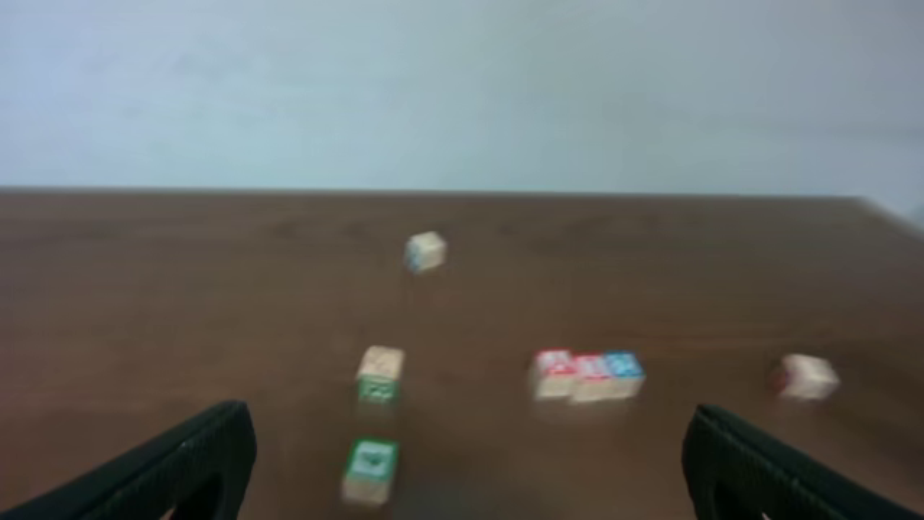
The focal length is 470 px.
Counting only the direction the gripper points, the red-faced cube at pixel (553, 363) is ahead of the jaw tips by 10.2 in.
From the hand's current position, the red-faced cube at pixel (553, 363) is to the right.
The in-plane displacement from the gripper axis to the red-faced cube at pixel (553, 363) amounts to 3.0 in right and 7.5 in down.
